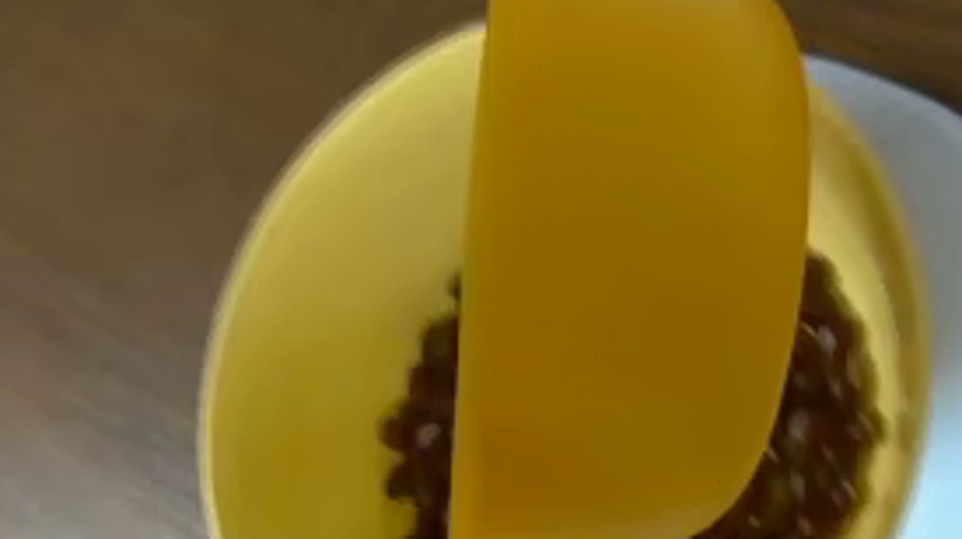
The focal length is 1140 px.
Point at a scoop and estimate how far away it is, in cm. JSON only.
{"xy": [638, 141], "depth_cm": 9.4}
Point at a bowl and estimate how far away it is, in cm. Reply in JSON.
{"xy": [351, 257], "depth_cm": 21.0}
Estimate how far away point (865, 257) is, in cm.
17.2
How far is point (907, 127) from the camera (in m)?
0.194
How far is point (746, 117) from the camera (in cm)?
9.6
